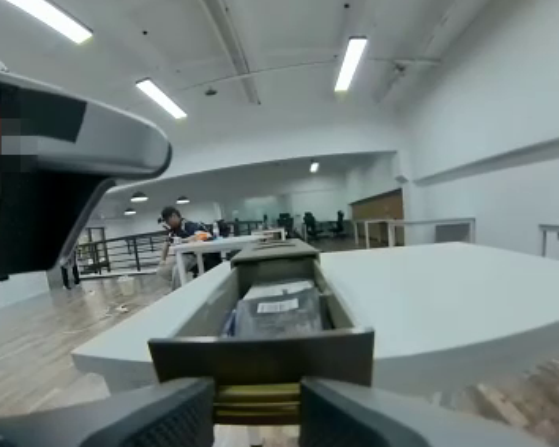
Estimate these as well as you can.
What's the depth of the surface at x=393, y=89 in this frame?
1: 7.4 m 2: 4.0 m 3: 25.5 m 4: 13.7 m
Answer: 2
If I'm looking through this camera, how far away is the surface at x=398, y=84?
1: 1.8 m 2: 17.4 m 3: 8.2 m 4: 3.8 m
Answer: 4
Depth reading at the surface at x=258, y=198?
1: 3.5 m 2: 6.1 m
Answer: 2
